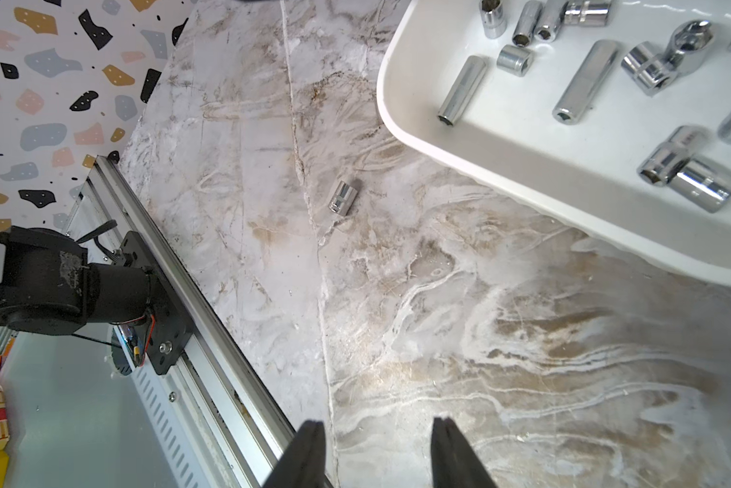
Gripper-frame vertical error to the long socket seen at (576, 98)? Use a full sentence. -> In the end effector frame, the vertical misalignment between the approach axis and the long socket seen at (576, 98) is 3 inches up.
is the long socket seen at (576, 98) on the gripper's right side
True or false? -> True.
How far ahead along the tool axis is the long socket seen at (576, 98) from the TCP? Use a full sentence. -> The long socket seen at (576, 98) lies ahead of the gripper tips, along the gripper axis, by 7 inches.
